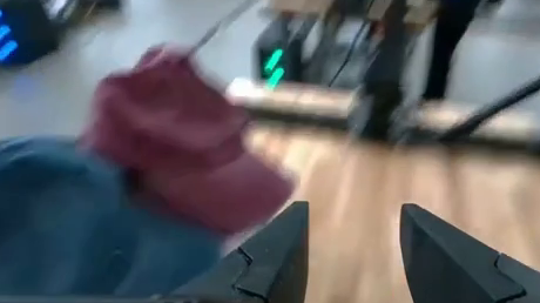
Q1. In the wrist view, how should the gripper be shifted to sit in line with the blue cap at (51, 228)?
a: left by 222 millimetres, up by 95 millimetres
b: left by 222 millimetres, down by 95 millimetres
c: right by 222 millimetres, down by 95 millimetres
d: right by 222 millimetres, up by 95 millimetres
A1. b

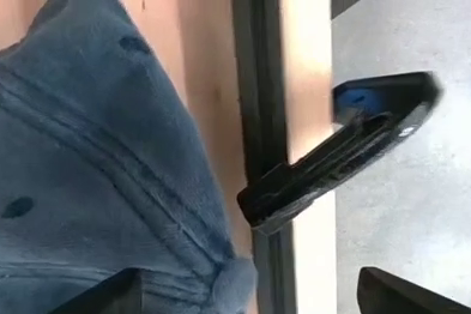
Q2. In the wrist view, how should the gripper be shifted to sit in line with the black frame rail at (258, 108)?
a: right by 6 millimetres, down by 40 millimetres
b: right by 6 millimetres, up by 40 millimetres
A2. b

